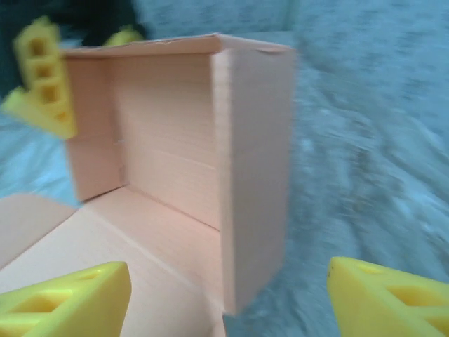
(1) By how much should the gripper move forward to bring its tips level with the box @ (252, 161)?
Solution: approximately 0.7 in
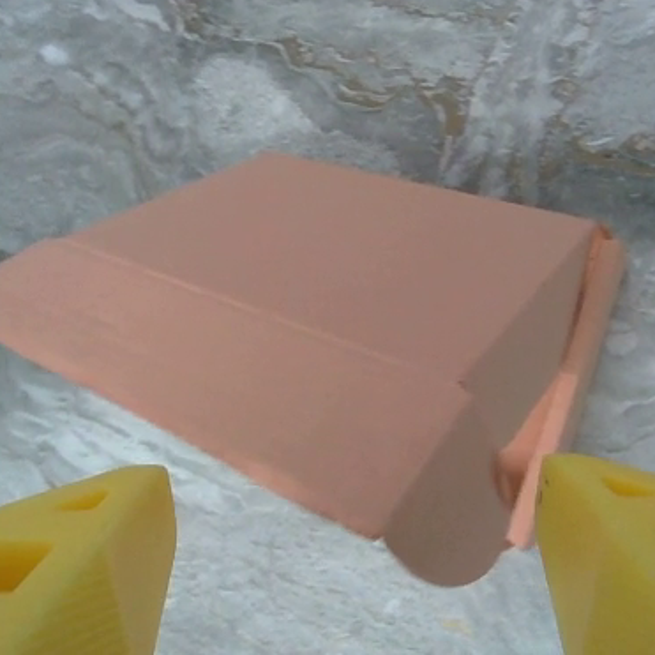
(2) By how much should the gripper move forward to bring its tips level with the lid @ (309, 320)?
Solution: approximately 2.9 in
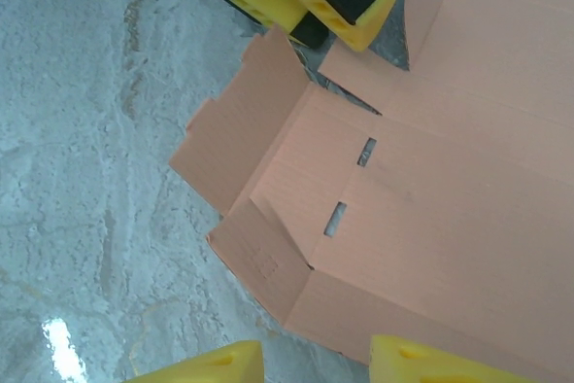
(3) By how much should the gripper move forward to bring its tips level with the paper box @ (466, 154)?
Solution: approximately 5.3 in
